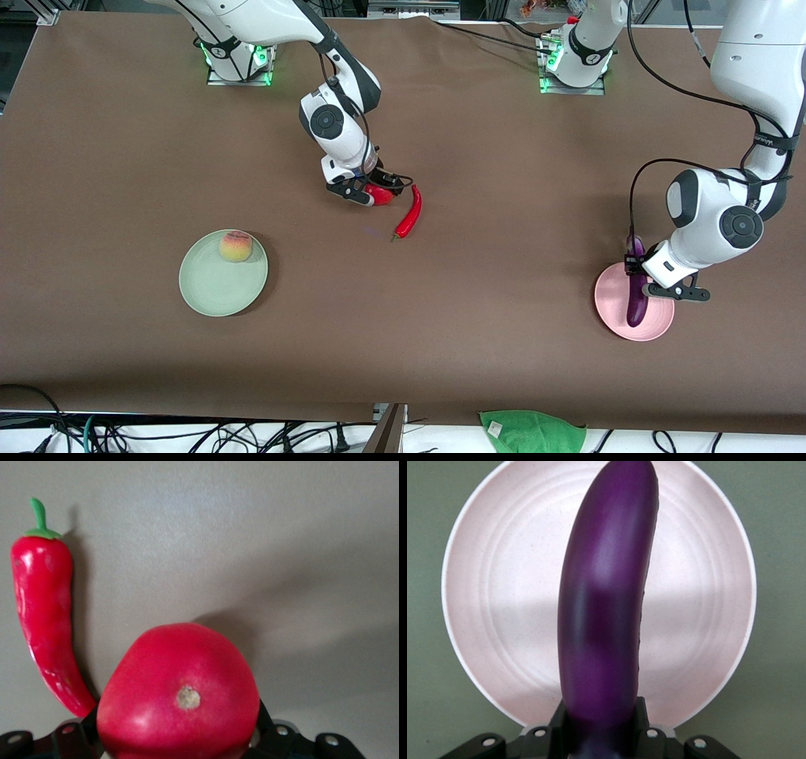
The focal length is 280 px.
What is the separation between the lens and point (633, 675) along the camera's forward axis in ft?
0.397

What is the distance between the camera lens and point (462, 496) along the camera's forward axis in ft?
0.640

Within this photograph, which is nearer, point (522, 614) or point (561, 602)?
point (561, 602)

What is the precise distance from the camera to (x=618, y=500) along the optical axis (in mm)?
103

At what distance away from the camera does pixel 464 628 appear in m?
0.185

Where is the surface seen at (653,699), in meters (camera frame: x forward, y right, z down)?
(0.188, 0.033, 0.061)

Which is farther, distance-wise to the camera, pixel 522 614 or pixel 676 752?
pixel 522 614

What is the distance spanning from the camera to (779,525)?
0.589 feet

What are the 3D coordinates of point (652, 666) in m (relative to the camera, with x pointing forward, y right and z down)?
(0.190, 0.032, 0.039)

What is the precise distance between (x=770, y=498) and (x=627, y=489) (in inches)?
5.13

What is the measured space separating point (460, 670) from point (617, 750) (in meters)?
0.144

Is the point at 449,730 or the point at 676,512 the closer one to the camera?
the point at 676,512

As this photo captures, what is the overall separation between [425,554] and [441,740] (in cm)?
14.1

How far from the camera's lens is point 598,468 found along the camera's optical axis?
0.177m

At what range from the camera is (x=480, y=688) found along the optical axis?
179mm

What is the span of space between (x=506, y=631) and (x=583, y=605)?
10.9 cm

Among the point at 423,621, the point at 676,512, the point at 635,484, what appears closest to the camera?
the point at 635,484

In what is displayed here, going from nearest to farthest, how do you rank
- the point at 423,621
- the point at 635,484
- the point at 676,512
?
1. the point at 635,484
2. the point at 676,512
3. the point at 423,621

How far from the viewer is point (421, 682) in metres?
0.213

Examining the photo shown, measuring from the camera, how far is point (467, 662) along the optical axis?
0.181 meters

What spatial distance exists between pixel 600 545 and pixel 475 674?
132 mm

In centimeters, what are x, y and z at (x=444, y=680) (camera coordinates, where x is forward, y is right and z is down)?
(21.1, -12.1, 5.3)

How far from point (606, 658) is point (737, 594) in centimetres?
10.7
